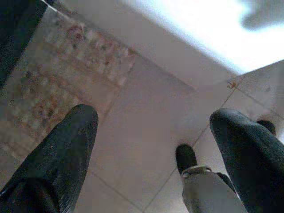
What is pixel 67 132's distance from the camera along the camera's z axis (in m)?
0.070

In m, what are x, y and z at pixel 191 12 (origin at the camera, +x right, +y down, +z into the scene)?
(0.048, -0.095, 0.183)

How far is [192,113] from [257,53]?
46.7cm

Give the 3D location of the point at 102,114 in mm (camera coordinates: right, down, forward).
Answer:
(-158, 39, 682)

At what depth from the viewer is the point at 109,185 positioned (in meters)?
0.686

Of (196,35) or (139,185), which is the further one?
(139,185)

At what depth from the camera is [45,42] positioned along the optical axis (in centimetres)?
70.8

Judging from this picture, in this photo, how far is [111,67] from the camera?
671 mm

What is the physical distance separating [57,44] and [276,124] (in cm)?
85.4

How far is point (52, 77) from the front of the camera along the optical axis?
2.316 feet

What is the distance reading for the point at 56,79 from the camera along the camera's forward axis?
2.308 feet

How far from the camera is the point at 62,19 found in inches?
27.36

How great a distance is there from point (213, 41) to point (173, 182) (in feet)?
1.876

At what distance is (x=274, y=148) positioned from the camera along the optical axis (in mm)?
62

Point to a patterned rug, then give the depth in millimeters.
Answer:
(49, 84), 708 millimeters

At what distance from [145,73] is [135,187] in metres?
0.431

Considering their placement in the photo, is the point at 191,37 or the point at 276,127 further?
the point at 276,127

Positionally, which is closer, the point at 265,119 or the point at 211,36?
the point at 211,36
